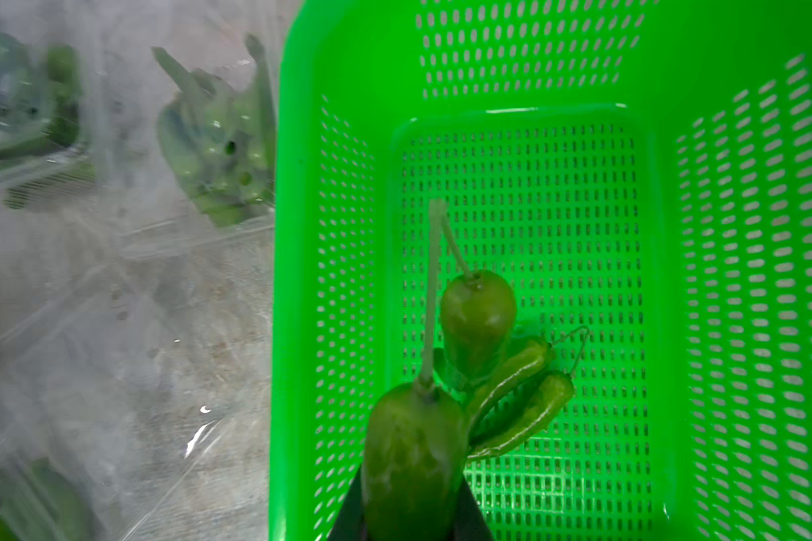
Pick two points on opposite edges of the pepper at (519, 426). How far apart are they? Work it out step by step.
True size ≈ 7.3 cm
Edges: (489, 457), (569, 377)
Apparent size = √((569 - 489)² + (457 - 377)²) = 113 px
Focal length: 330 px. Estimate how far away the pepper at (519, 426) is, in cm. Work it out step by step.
Depth = focal length × true size / apparent size = 330 × 7.3 / 113 = 21.3 cm
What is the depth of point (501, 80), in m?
0.227
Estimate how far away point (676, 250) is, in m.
0.221
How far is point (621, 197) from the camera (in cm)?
23.8
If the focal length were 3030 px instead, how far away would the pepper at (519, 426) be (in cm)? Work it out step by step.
Depth = focal length × true size / apparent size = 3030 × 7.3 / 113 = 195.7 cm
